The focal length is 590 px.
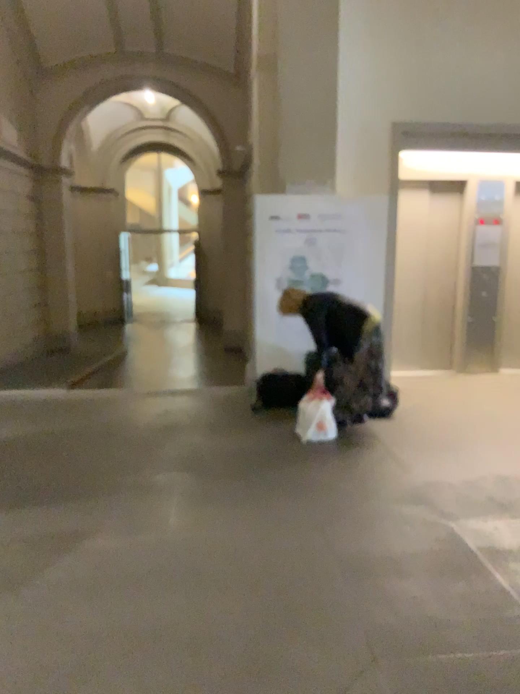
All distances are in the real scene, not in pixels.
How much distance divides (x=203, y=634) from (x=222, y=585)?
333 mm

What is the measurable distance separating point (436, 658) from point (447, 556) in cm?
76

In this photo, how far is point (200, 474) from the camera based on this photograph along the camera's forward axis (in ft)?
12.7

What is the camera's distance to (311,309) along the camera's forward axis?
4.77 m

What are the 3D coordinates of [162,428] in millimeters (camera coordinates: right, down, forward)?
(-803, 679, 4777)

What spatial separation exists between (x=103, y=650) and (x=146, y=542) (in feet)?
2.60

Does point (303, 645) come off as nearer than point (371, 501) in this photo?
Yes

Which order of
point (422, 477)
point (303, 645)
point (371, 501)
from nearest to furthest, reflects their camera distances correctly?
point (303, 645)
point (371, 501)
point (422, 477)

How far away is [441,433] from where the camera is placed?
4.67m

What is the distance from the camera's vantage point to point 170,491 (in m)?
3.60

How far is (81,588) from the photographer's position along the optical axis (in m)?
2.58

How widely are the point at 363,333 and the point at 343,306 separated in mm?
264

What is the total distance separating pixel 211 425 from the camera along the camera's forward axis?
4875mm

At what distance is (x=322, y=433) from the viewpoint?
4.50m

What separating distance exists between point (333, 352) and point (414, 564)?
2.18m

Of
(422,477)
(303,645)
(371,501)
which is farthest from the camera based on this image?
(422,477)

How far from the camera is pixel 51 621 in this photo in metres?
2.37

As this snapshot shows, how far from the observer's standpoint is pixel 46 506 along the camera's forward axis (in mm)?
3367

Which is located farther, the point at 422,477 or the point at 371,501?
the point at 422,477

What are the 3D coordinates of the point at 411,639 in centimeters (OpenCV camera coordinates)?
(58, 113, 226)

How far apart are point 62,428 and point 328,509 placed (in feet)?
8.03

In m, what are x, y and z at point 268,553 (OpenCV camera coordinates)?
(0.03, 1.02, 2.88)
